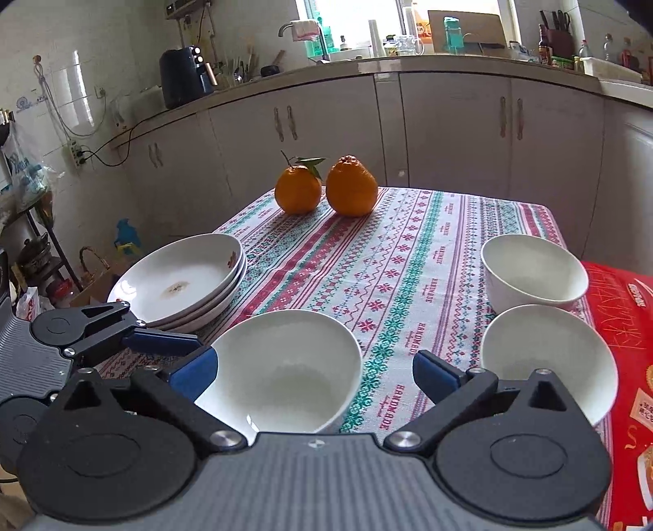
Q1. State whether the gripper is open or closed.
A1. The gripper jaws in view are open, with a wide gap between them.

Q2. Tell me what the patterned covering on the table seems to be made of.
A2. It seems to be made of woven or printed fabric.

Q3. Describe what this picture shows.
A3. A kitchen table with a patterned cloth holds white bowls, a stack of white dishes and two orange fruits, with dark gripper parts in the foreground and a counter with cabinets behind.

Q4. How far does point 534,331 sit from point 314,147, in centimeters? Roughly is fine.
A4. 109 centimetres

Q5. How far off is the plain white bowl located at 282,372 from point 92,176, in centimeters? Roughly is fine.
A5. 186 centimetres

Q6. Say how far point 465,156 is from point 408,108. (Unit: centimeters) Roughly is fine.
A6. 25 centimetres

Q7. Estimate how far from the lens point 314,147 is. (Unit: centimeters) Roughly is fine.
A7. 111 centimetres

